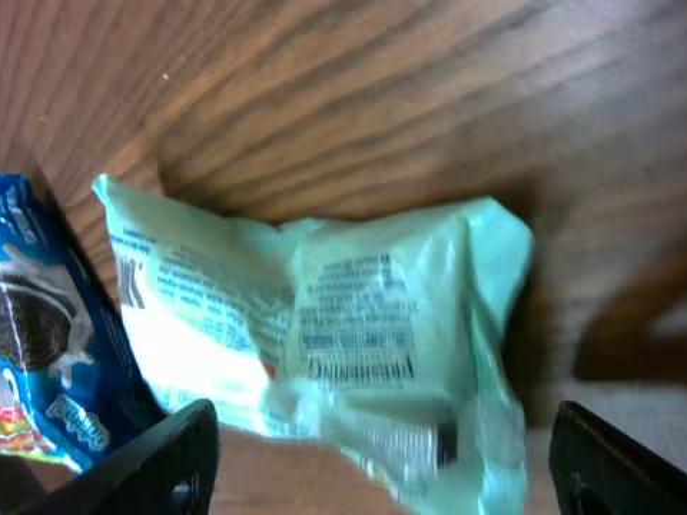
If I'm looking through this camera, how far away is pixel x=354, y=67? The camera is separated from pixel x=354, y=67 by 98 mm.
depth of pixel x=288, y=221 From the lens, pixel x=288, y=221 is about 130 mm away.
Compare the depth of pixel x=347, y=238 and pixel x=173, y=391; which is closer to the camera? Out of pixel x=347, y=238 and pixel x=173, y=391, closest to the camera is pixel x=347, y=238.
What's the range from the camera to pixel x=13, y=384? The camera is separated from pixel x=13, y=384 by 207 mm.
